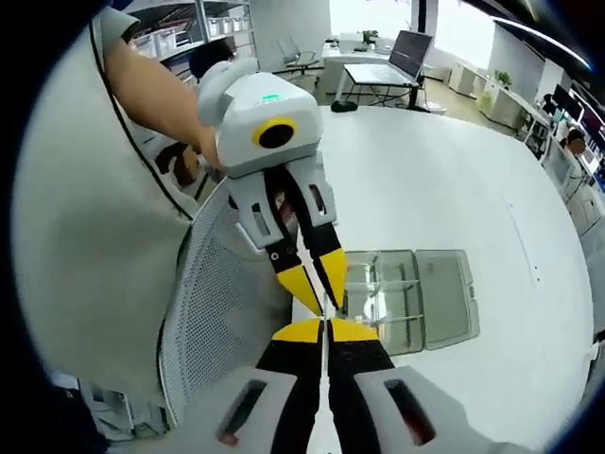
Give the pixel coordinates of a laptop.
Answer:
[408,52]

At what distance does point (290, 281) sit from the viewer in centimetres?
14.3

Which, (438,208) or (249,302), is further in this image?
(438,208)

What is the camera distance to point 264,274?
0.33 metres

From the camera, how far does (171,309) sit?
17.3 cm

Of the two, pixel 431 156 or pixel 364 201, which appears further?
pixel 431 156

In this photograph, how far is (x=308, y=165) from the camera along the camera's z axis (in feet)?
0.53

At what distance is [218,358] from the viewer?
0.686 ft

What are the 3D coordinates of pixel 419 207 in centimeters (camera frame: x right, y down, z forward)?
(22.1, -4.9, 39.3)

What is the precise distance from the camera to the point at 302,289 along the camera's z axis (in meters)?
0.14

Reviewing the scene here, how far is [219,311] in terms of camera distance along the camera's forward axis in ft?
0.79

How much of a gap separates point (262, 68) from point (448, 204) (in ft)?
14.81

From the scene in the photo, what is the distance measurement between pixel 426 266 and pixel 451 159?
1.297 feet

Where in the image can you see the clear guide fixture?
[406, 299]

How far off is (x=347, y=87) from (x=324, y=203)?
292.3 cm

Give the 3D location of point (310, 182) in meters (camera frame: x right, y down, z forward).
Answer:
(-0.006, -0.039, 0.159)

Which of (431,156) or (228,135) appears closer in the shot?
(228,135)

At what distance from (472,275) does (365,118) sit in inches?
22.86

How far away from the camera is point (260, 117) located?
0.308 ft
